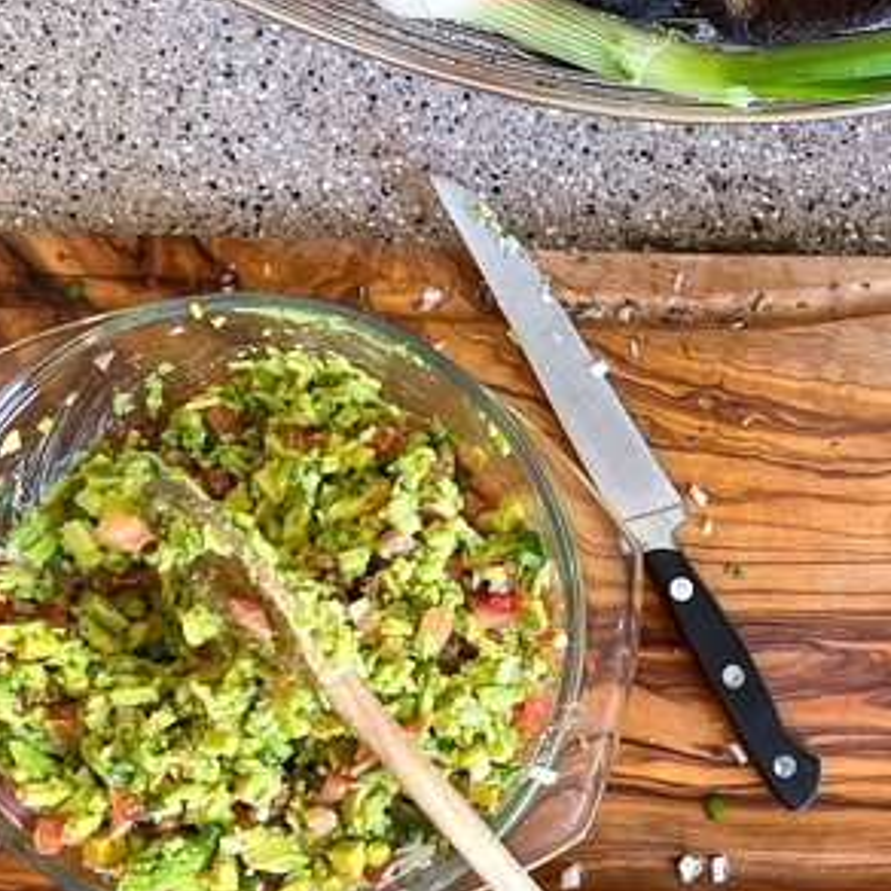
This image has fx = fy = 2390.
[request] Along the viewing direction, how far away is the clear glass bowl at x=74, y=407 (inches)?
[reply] roughly 26.1 in
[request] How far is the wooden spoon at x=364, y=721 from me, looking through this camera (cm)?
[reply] roughly 61.1 cm
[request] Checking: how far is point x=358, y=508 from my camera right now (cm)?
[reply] roughly 63.6 cm
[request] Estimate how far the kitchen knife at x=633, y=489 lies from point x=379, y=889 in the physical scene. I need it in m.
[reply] roughly 0.133 m
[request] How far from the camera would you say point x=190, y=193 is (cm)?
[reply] roughly 70.7 cm
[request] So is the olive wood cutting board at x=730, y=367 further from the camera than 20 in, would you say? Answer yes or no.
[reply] yes
